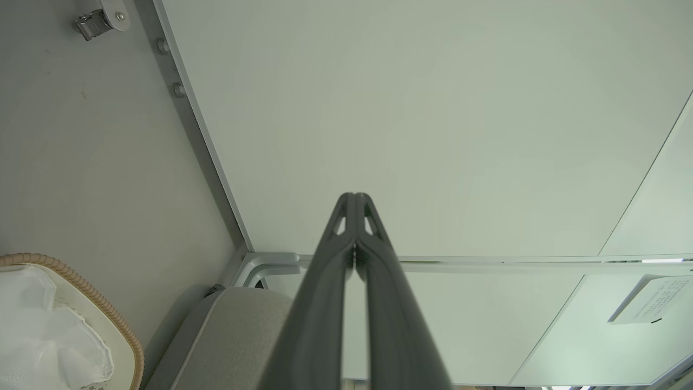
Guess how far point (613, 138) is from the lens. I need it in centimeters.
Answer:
53.5 centimeters
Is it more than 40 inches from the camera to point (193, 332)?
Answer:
no
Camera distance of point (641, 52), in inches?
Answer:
17.2 inches
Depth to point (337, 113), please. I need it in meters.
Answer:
0.591 meters
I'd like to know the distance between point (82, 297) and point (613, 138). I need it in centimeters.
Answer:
93.2 centimeters
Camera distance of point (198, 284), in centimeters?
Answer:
70.6 centimeters
